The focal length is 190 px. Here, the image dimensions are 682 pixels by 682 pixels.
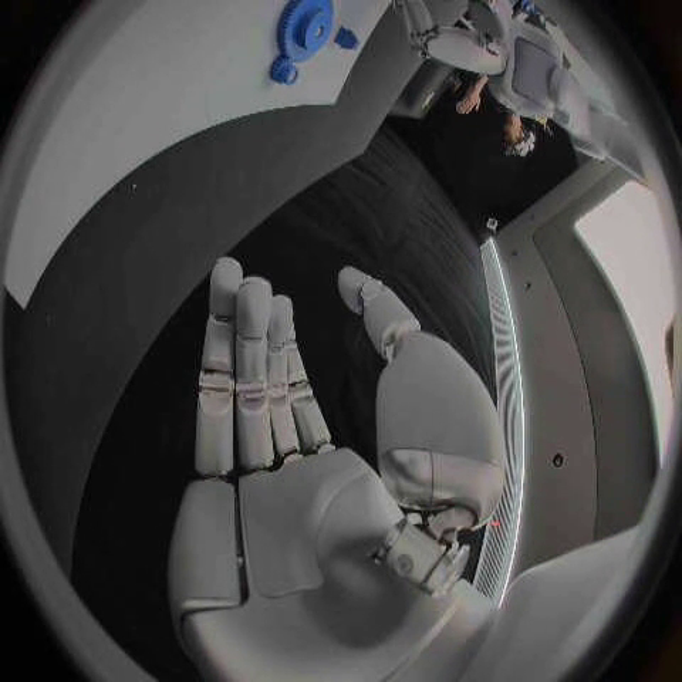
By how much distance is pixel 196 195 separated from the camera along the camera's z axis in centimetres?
14.1

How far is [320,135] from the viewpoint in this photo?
0.277 meters

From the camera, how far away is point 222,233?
9.17 inches

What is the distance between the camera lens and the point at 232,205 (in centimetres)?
21.1

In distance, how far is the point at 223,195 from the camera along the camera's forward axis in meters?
0.181

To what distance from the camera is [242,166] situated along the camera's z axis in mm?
176

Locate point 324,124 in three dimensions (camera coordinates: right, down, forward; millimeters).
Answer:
(-19, -303, 256)

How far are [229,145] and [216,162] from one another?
1.9cm

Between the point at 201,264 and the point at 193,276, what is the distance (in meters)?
0.017

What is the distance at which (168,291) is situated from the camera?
7.29 inches

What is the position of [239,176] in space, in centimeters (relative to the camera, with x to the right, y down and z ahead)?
(-11.7, -15.9, 18.4)

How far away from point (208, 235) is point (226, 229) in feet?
0.135

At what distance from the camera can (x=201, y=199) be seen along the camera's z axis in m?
0.151

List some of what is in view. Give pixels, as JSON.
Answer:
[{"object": "blue disc", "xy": [300, 27]}]

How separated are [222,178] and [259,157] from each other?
0.060 meters
